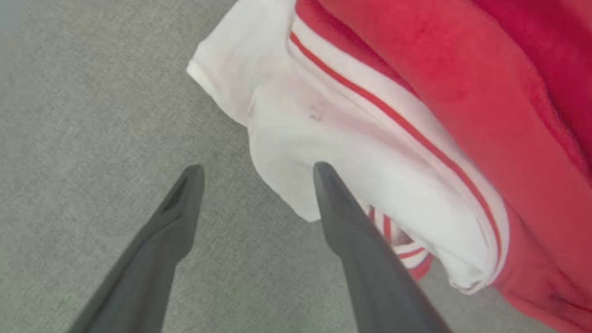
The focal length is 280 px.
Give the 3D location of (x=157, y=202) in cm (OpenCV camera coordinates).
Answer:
(-8.0, 2.1, 15.4)

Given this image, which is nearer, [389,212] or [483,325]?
[389,212]

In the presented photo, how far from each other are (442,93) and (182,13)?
0.468 feet

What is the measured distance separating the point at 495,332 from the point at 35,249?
28.1 centimetres

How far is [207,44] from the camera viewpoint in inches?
5.77

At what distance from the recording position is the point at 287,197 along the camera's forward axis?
0.140m

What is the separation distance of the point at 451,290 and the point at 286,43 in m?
0.162

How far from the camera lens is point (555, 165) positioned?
0.355 ft

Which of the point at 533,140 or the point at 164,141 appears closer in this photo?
the point at 533,140

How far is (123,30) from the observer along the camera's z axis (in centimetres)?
15.2

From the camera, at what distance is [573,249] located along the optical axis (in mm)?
120

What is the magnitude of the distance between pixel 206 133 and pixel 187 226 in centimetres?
8.1

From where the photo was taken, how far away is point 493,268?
12.1cm

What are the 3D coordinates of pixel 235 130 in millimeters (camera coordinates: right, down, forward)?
(-34, -20, 151)

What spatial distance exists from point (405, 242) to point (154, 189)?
137 mm

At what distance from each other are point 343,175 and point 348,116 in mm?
26

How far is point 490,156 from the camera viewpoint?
0.111m

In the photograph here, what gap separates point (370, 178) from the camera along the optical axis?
0.119m

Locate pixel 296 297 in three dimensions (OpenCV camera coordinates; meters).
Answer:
(0.000, 0.073, 0.158)

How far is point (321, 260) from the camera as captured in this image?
15.7 centimetres

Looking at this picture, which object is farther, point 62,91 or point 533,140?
point 62,91
